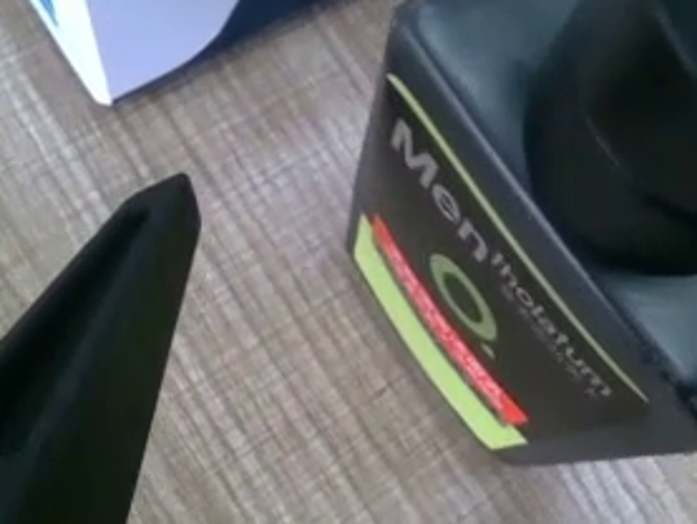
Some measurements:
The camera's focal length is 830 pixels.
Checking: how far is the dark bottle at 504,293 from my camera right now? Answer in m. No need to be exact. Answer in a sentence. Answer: The camera sees the dark bottle at 504,293 at a depth of 0.11 m.
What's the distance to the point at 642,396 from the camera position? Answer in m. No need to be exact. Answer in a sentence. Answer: The estimated depth of the point at 642,396 from the camera is 0.10 m.
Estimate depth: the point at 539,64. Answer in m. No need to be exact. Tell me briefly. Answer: The point at 539,64 sits 0.09 m from the camera.
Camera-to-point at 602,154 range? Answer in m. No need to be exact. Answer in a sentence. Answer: From the lens, the point at 602,154 is about 0.08 m away.
